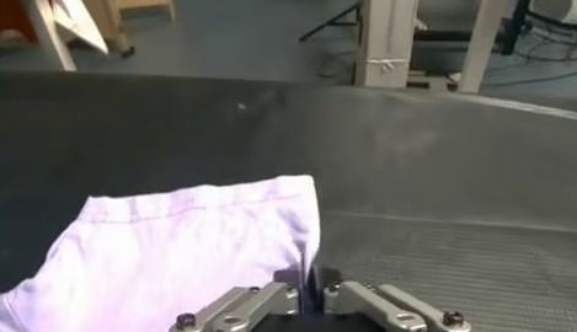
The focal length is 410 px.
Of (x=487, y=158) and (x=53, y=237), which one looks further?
(x=487, y=158)

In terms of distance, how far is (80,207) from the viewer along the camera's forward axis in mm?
273

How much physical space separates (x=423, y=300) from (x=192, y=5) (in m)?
2.776

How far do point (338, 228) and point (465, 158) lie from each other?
0.373 ft

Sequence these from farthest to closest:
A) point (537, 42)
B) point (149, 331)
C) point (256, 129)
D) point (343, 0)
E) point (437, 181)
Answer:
point (343, 0) > point (537, 42) > point (256, 129) > point (437, 181) > point (149, 331)

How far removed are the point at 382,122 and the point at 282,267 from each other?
14.9 centimetres

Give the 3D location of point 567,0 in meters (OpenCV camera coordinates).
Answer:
(1.415, -0.836, 2.066)

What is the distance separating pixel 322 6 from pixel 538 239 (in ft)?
8.295

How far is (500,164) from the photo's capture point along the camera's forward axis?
28.5 centimetres

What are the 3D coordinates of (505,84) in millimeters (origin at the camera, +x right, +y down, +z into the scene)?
(960, -362, 1802)

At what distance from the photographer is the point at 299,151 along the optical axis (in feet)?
0.996

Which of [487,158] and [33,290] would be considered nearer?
[33,290]

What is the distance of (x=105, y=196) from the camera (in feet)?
0.914

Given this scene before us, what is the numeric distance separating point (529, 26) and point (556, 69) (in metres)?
0.403

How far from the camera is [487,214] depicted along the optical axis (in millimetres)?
253

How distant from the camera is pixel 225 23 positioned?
2.429 meters

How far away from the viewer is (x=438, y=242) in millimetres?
240

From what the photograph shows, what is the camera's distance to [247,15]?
8.224ft

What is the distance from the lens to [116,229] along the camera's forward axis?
0.266 m

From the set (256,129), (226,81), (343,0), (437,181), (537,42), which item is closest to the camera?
(437,181)

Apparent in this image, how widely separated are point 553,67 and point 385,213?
81.73 inches

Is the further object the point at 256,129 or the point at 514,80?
the point at 514,80

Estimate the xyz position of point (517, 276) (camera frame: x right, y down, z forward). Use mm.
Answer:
(127, 61, 221)
